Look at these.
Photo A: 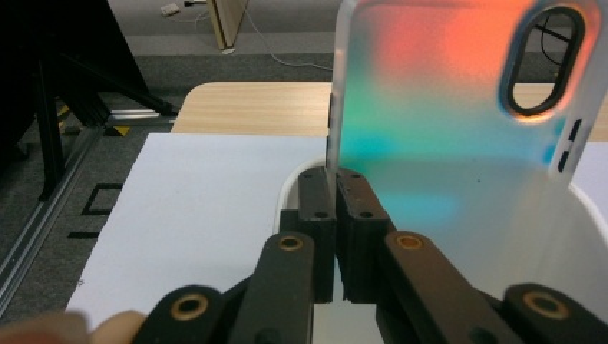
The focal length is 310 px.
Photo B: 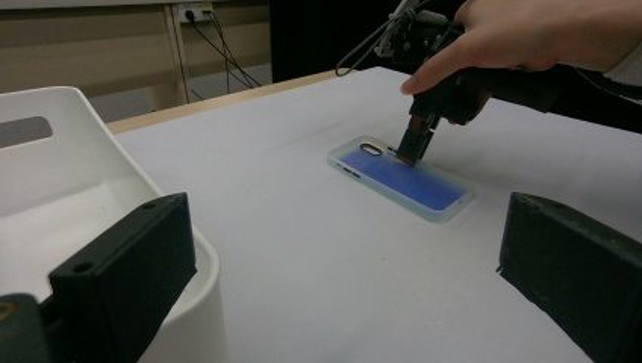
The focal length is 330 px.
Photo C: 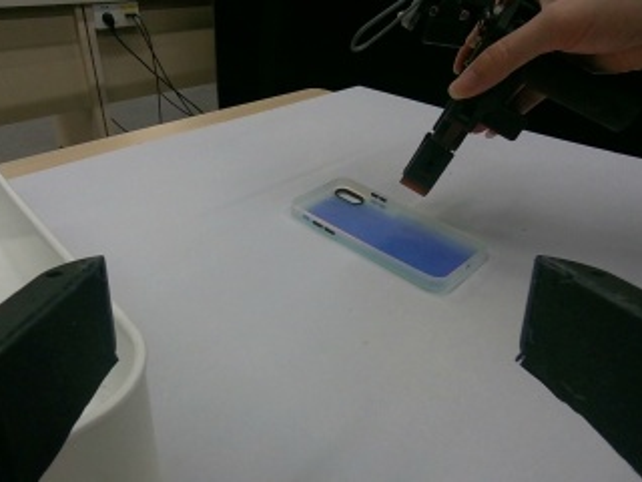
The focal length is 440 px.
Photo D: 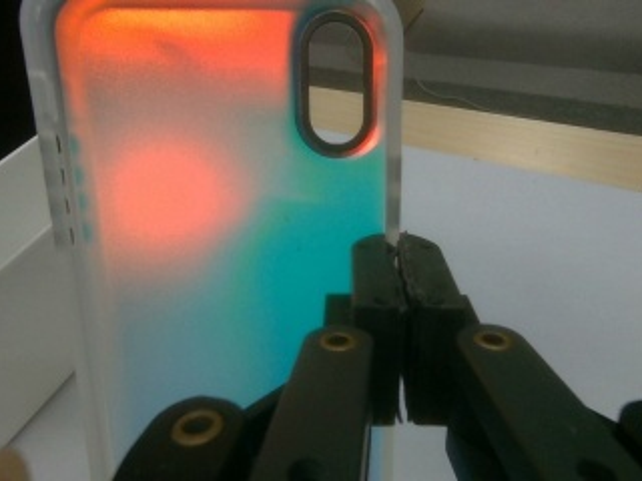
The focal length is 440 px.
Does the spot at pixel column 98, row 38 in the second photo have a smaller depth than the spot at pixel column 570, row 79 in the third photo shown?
nope
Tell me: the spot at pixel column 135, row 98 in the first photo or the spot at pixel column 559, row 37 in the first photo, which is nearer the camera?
the spot at pixel column 135, row 98 in the first photo
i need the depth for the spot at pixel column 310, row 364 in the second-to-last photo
24cm
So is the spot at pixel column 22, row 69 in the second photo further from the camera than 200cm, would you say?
nope
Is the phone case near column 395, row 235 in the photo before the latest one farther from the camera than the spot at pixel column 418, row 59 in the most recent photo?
nope
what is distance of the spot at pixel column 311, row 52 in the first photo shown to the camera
148cm
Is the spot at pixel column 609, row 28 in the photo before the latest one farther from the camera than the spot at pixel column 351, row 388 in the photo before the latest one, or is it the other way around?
the spot at pixel column 609, row 28 in the photo before the latest one
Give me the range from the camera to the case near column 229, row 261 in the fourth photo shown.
9cm
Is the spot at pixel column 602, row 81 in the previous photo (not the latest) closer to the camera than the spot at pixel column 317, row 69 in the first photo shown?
yep
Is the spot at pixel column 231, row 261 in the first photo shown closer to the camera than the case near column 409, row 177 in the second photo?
yep
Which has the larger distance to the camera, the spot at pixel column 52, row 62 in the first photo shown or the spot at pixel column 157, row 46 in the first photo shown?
the spot at pixel column 157, row 46 in the first photo shown
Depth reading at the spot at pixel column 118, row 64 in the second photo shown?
145cm
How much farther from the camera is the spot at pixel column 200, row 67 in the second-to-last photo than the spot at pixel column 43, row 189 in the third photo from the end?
151cm
